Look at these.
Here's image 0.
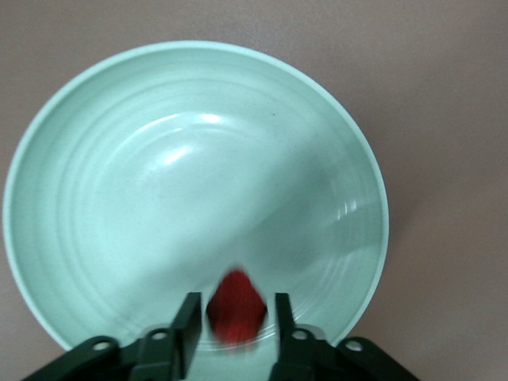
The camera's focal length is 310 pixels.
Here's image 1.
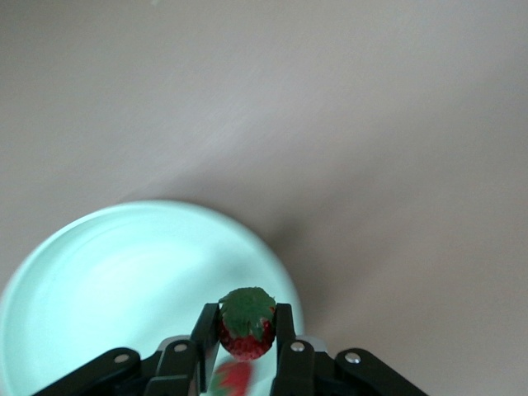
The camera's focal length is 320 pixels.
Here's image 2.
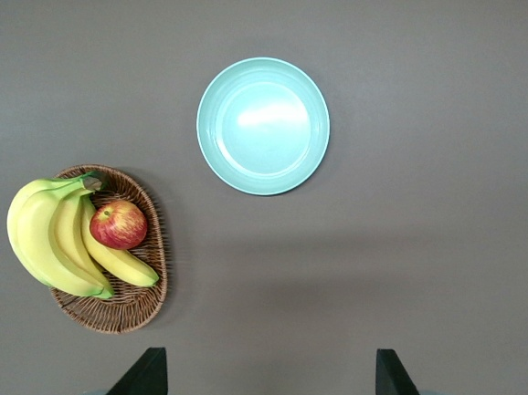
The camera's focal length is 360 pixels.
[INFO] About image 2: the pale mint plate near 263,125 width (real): 19.8 cm
